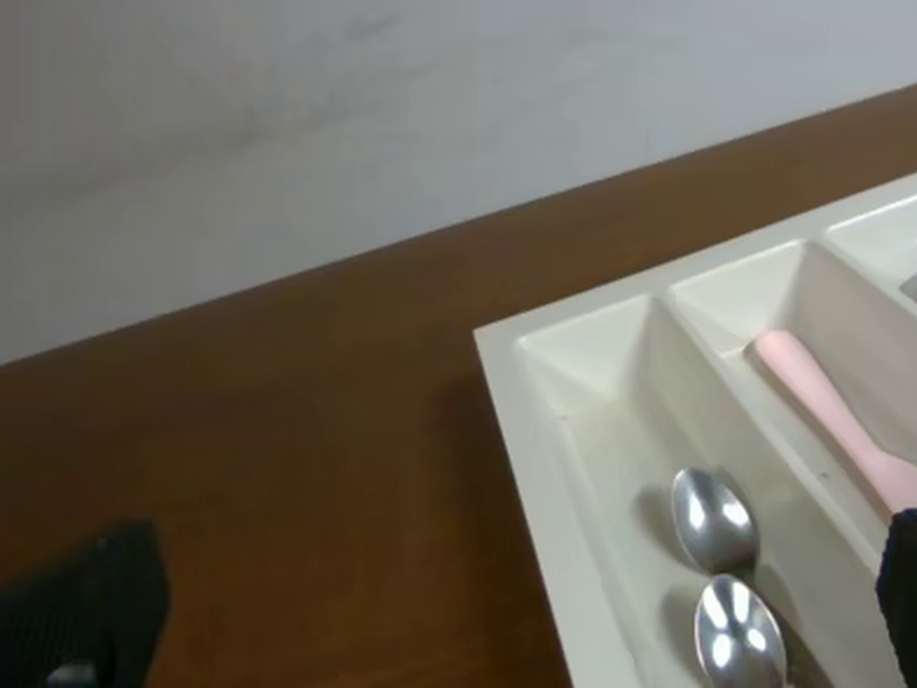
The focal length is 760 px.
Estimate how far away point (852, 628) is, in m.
0.225
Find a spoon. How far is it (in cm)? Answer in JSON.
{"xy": [738, 633], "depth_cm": 23.0}
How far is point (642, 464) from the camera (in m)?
0.335
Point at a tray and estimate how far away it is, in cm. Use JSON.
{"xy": [632, 391], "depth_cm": 37.5}
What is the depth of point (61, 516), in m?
0.427
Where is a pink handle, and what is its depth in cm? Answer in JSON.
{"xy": [897, 480], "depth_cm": 29.0}
